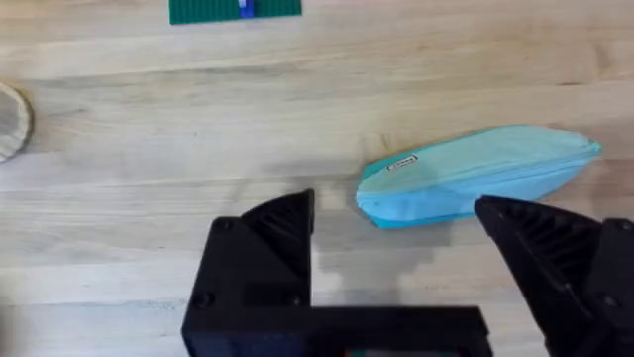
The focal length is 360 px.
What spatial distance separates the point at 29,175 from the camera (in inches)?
17.29

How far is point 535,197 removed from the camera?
0.373 meters

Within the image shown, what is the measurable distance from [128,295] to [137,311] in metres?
0.023

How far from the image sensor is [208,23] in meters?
0.440

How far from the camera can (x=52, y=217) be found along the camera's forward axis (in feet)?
1.430

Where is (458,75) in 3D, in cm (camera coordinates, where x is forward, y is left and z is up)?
(42.7, -17.0, 12.5)

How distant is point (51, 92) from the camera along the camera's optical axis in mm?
443

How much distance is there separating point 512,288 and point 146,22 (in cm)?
53.9

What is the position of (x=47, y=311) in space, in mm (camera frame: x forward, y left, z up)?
(431, 319, -155)

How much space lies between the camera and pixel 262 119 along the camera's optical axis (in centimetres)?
43.3

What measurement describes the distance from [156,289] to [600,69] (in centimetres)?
58.2

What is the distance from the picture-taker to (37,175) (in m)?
0.439

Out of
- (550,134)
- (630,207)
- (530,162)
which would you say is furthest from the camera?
(630,207)

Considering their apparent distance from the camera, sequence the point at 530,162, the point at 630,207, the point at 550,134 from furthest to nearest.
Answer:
the point at 630,207 > the point at 550,134 > the point at 530,162

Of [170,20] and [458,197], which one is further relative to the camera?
[170,20]

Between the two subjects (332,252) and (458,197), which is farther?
(332,252)

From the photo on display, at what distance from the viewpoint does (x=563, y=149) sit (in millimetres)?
342

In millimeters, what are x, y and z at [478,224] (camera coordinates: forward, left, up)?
(418, -191, -49)

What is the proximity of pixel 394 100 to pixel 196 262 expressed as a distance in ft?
0.993

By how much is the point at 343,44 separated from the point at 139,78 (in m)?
0.251

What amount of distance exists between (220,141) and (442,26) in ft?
0.979

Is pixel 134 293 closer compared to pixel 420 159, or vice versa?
pixel 420 159

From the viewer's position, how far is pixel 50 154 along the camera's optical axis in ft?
1.442
